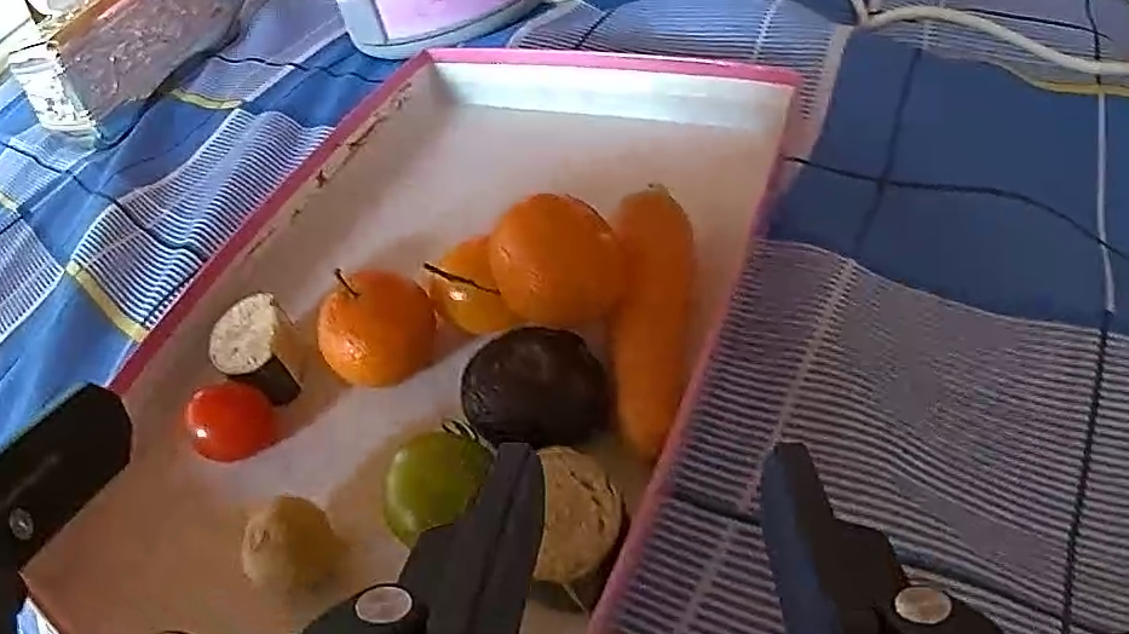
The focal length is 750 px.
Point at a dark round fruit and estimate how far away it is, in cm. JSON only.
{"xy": [535, 382], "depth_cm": 20.2}
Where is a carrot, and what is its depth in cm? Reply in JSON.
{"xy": [650, 224], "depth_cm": 23.3}
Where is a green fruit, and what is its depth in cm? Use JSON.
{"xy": [435, 476], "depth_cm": 17.6}
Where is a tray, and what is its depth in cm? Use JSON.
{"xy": [461, 132], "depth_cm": 33.9}
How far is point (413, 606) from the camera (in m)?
0.075
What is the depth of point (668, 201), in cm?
24.1
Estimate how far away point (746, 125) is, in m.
0.308
